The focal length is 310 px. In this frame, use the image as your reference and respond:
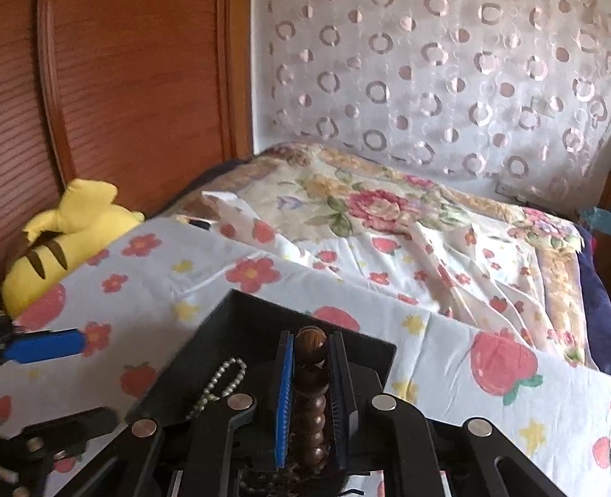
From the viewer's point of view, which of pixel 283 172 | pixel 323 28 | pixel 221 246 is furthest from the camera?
pixel 323 28

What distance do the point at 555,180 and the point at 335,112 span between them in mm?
1490

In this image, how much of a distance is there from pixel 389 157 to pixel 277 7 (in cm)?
131.0

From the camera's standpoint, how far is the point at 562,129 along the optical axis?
1.26m

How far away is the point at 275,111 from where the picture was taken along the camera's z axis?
2098 mm

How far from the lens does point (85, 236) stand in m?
0.56

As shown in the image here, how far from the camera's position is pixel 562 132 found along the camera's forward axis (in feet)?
4.17

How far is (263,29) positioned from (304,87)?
544mm

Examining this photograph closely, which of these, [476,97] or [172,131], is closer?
[172,131]

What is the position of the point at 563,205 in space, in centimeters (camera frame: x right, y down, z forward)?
(161.6, -29.6, 144.5)

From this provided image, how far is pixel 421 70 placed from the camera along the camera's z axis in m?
1.54

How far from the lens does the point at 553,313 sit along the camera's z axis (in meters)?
0.60

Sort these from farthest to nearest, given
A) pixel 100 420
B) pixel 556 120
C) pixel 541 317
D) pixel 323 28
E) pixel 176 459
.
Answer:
pixel 323 28, pixel 556 120, pixel 541 317, pixel 100 420, pixel 176 459

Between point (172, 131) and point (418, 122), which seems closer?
point (172, 131)

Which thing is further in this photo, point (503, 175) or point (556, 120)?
point (503, 175)

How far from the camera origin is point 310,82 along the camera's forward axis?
73.92 inches

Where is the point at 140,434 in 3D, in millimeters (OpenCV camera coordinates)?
(-41, 45, 59)

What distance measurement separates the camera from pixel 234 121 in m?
1.23

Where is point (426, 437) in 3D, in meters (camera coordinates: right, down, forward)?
(0.029, 0.045, 0.060)

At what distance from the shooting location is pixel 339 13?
5.007ft

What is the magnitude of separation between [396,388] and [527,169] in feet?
6.28

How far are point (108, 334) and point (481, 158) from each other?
6.563 ft

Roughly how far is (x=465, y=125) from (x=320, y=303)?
1792 mm
